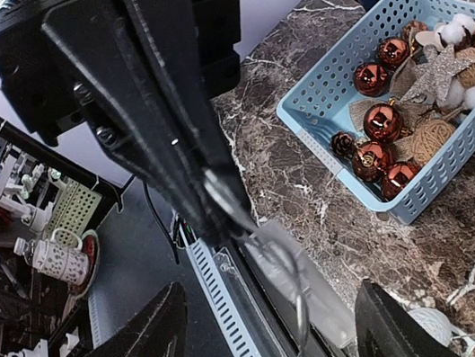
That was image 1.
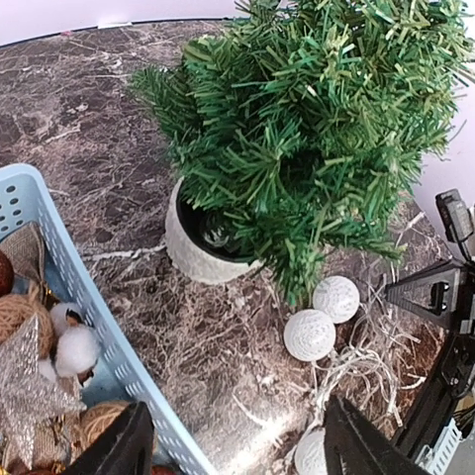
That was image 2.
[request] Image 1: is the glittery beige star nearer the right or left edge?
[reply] right
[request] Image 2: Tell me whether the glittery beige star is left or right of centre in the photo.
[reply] left
